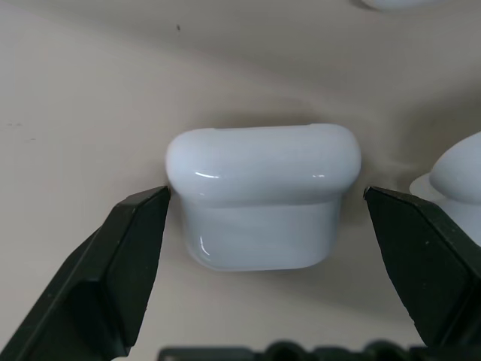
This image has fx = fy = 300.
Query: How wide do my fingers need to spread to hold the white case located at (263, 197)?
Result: Roughly 1.9 inches.
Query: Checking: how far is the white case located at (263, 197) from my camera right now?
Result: Roughly 3.3 inches.
